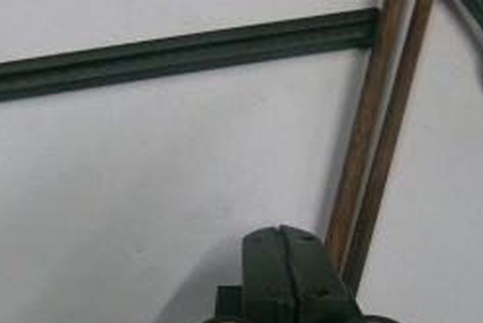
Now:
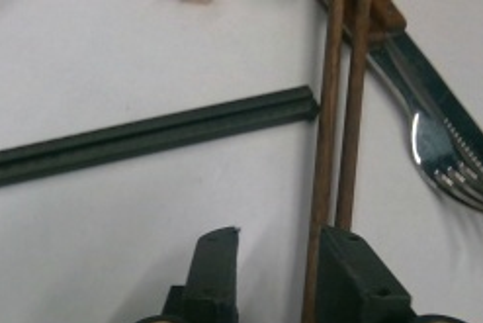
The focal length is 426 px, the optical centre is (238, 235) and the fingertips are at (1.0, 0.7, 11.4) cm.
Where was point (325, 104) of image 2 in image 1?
[383, 35]
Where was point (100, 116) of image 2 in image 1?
[158, 27]
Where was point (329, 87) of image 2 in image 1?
[390, 15]
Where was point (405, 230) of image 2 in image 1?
[476, 163]
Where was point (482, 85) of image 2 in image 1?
out of view
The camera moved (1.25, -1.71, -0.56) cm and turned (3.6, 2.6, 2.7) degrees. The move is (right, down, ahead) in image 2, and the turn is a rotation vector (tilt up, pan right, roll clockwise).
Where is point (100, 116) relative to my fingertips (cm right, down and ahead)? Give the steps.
Same point in image 1: (158, 27)
Lens distortion: small
Without the rotation = (158, 27) rotated by (-3.6, -2.6, -2.7) degrees = (131, 62)
Shift in y = 62 - 116 = -54 px
Pixels from centre = 62 - 235 = -173 px
Depth = (focal length * move down - pixels from centre * move ahead) / shift = (426 * (-1.71) - (-173) * (-0.56)) / (-54) = (-728.46 - 96.88) / (-54) = -825.34 / (-54) = 15.3 cm
Right of the camera = (x - centre x) * depth / focal length = (100 - 238) * 15.3 / 426 = -5.0 cm
Down from the camera = (y - centre y) * depth / focal length = (116 - 235) * 15.3 / 426 = -4.3 cm
From the fingertips = (right, down, depth) - fingertips = (-5.0, -4.3, 15.3) - (1.0, 0.7, 11.4) = (-6.0, -5.0, 3.9) cm
If I closed now, would that point be between the fingertips? no
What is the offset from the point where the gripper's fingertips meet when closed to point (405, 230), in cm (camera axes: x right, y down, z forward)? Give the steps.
Same point in image 1: (476, 163)
Lens distortion: small
Without the rotation = (476, 163) rotated by (-3.6, -2.6, -2.7) degrees = (446, 181)
Shift in y = 181 - 230 = -49 px
Pixels from centre = 181 - 235 = -54 px
Depth = (focal length * move down - pixels from centre * move ahead) / shift = (426 * (-1.71) - (-54) * (-0.56)) / (-49) = (-728.46 - 30.24) / (-49) = -758.7 / (-49) = 15.5 cm
Right of the camera = (x - centre x) * depth / focal length = (405 - 238) * 15.5 / 426 = 6.1 cm
Down from the camera = (y - centre y) * depth / focal length = (230 - 235) * 15.5 / 426 = -0.2 cm
From the fingertips = (right, down, depth) - fingertips = (6.1, -0.2, 15.5) - (1.0, 0.7, 11.4) = (5.1, -0.9, 4.1) cm
If I closed now, would that point be between the fingertips? no
